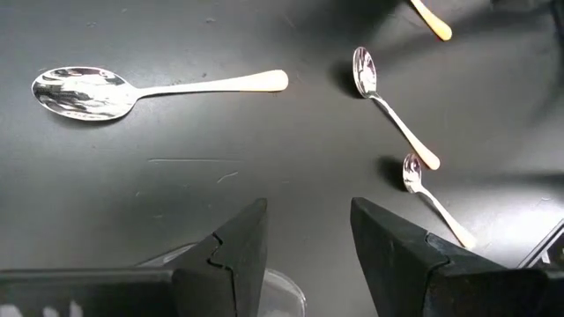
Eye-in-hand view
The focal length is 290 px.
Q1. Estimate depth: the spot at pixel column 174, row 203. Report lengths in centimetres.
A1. 21.2 centimetres.

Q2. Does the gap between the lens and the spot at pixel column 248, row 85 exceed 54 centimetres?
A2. No.

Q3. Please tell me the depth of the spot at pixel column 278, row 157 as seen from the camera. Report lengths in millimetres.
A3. 251 millimetres.

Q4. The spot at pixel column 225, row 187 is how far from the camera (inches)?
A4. 9.0 inches.

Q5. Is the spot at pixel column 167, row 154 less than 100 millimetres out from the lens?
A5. No.

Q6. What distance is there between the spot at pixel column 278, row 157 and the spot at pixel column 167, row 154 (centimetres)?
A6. 9.0 centimetres.

